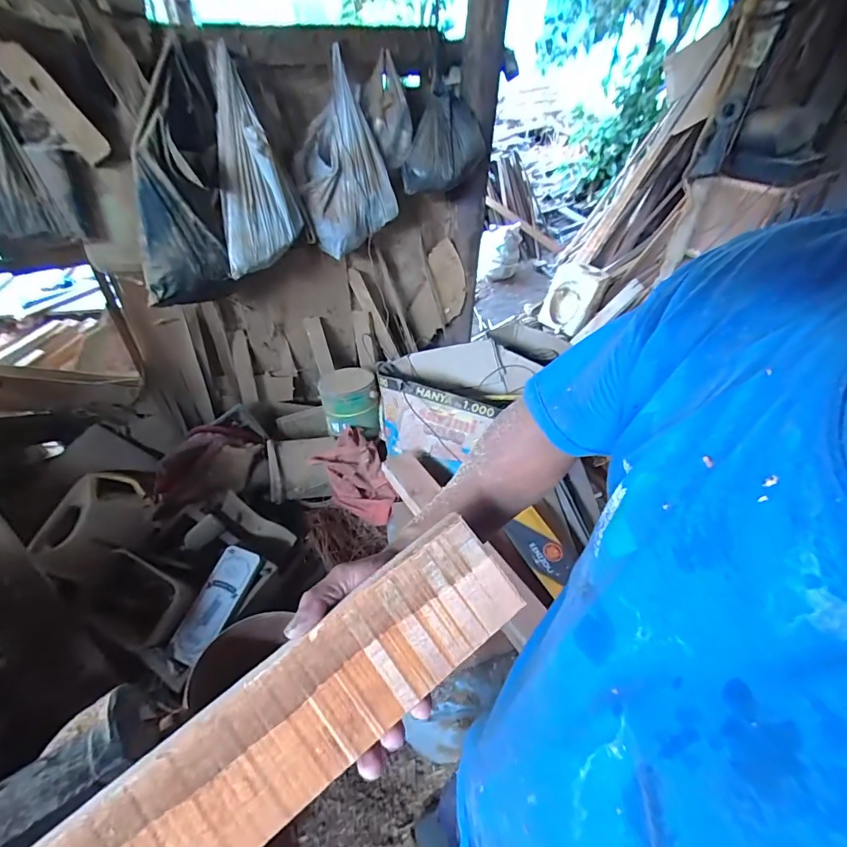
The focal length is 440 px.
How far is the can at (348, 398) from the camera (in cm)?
137.5
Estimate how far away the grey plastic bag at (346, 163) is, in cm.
110.0
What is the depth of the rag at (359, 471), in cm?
126.7
